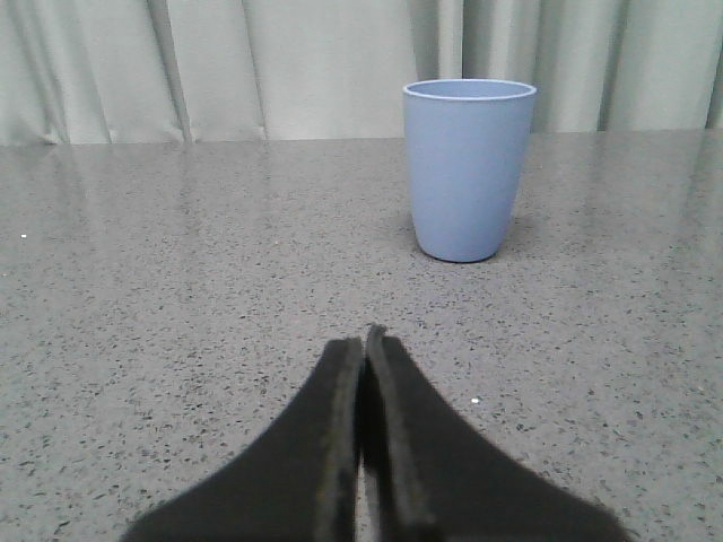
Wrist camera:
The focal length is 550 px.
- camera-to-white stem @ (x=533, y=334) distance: not in the image
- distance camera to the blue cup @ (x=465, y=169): 31.8 cm
